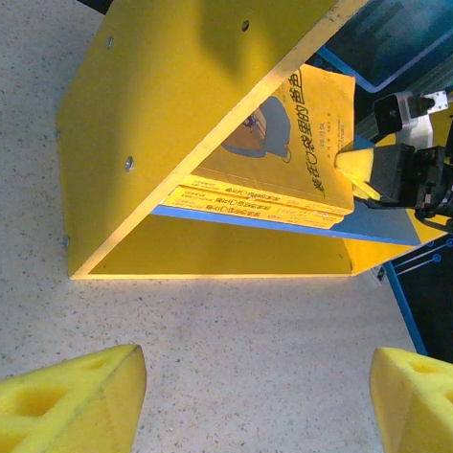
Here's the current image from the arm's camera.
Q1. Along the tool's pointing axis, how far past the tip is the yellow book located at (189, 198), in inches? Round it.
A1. 7 inches

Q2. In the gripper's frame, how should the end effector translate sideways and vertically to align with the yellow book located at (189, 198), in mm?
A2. 50 millimeters to the left and 30 millimeters down

